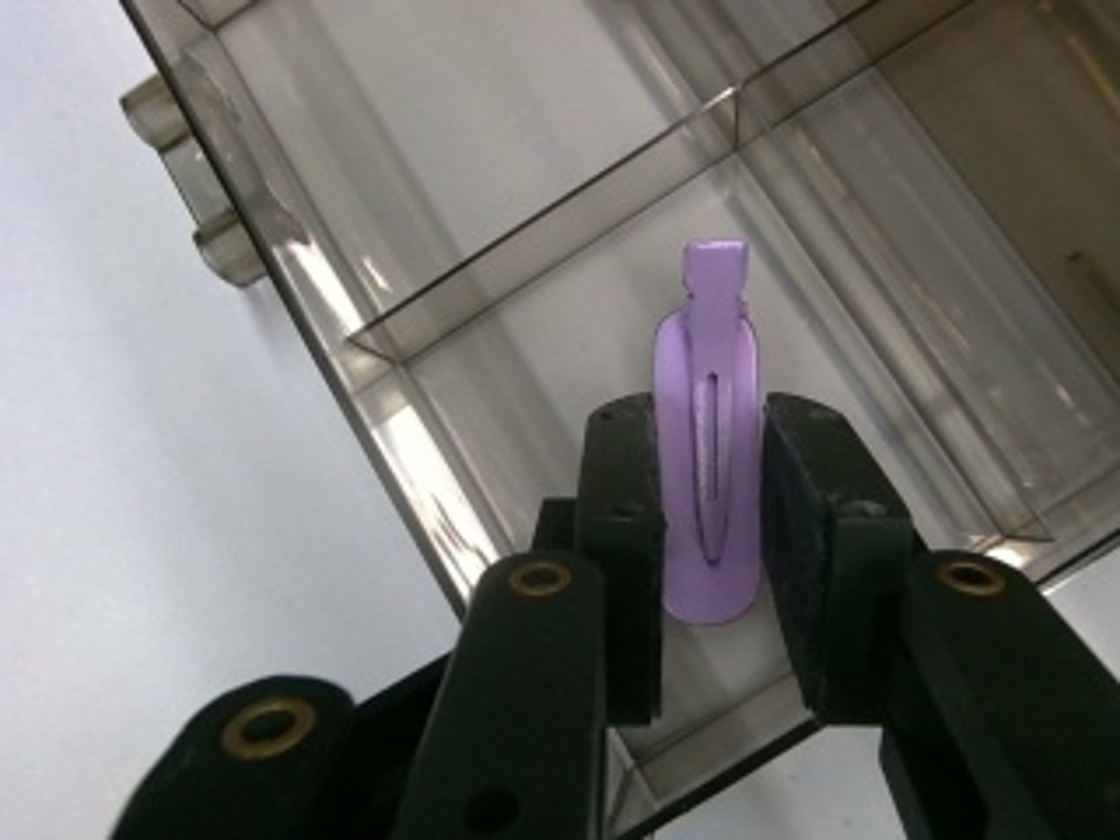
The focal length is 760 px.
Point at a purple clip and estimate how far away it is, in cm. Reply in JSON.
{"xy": [705, 337], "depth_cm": 9.1}
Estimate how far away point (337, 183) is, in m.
0.126
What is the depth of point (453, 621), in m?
0.116
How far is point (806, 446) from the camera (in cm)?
8.3
